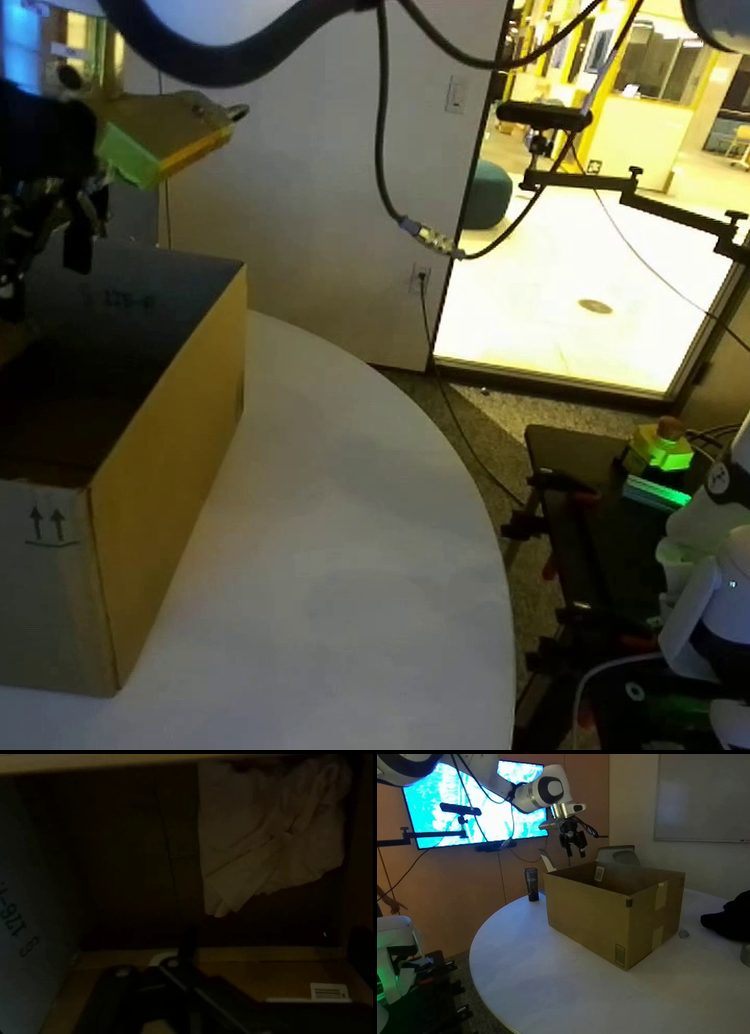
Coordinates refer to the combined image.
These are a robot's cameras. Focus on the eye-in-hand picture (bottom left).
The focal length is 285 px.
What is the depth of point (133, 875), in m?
0.517
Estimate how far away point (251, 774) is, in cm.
39.1
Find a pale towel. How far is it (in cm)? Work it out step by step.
Location: (270, 839)
Edges: (199, 839), (343, 830)
Size in the image = √((343 - 199)² + (839 - 830)²) = 144 px
Real size ≈ 21.7 cm
Distance = focal length × real size / size in the image = 285 × 21.7 / 144 = 42.9 cm
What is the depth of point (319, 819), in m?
0.415
